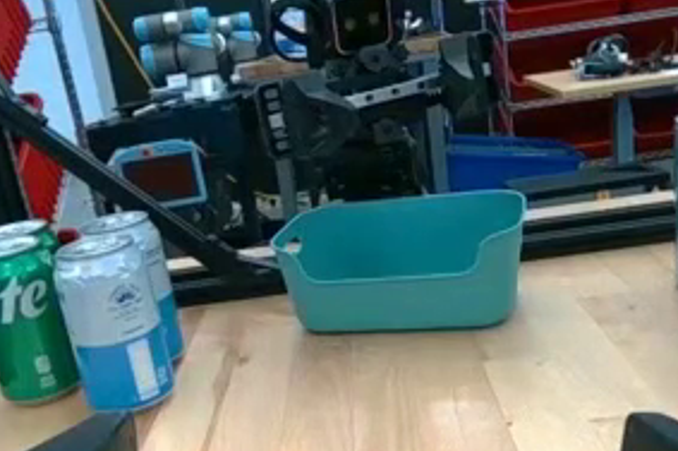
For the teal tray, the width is 19 centimeters.
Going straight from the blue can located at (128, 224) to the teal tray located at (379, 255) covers 24 centimeters.
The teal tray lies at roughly 72 centimeters from the camera.
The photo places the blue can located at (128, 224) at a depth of 58 centimeters.
